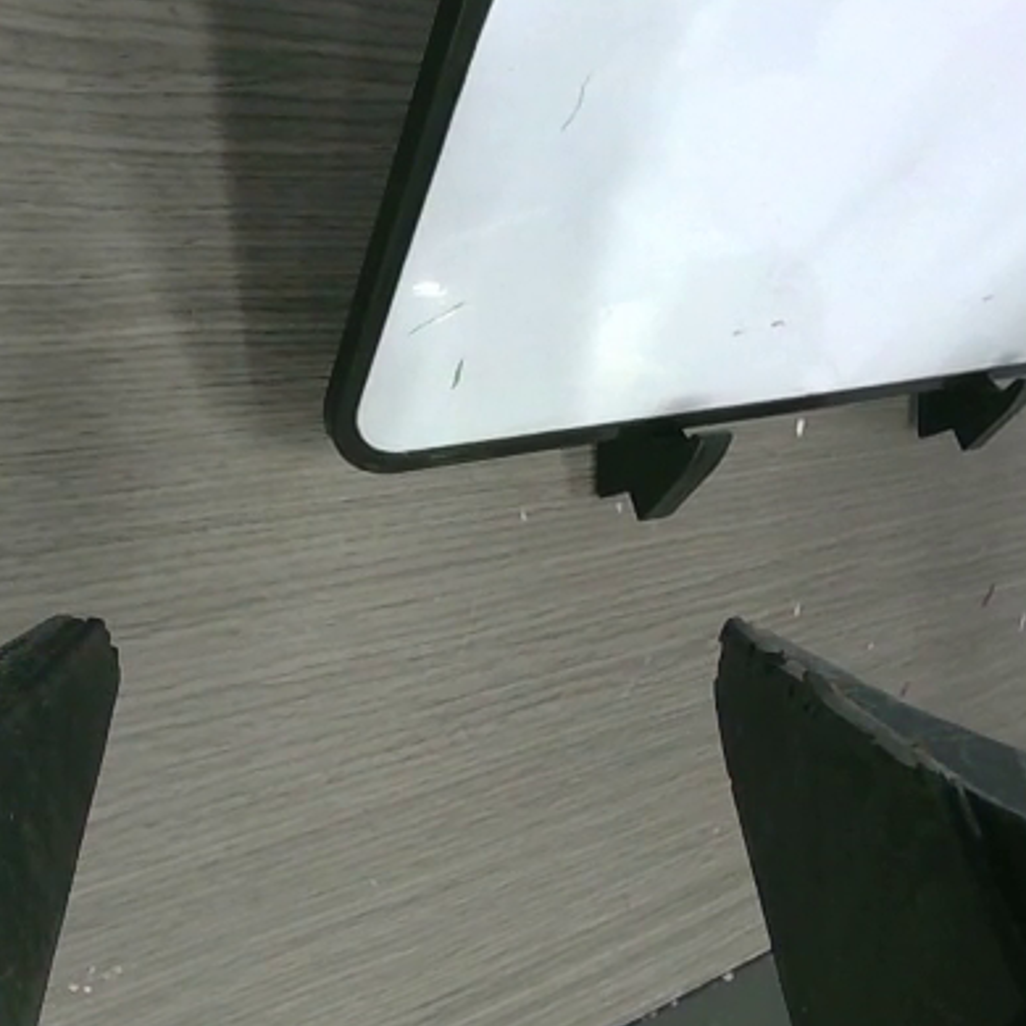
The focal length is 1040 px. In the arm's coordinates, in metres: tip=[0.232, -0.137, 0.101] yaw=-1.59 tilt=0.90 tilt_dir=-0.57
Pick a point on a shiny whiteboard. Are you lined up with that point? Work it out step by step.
Shiny whiteboard: at (811, 138)
Going straight down, the gripper lands at: (190, 554)
Gap right in the picture: about 0.105 m
Gap up in the picture: about 0.085 m
Picture right, in the arm's axes = (cos(yaw), sin(yaw)) = (cos(-1.59), sin(-1.59)) = (-0.019, -1.000)
Picture up, in the arm's axes = (-sin(yaw), cos(yaw)) = (1.000, -0.019)
Move = gap right * picture right + gap up * picture up = 0.105 * (-0.019, -1.000) + 0.085 * (1.000, -0.019) = (0.083, -0.107) m
Target = tip + move = (0.232, -0.137) + (0.083, -0.107) = (0.315, -0.244) m
Length of the move = sqrt(0.083^2 + (-0.107)^2) = 0.135 m
Lined up (within 0.02 m)? 0.135 >= 0.02, so no
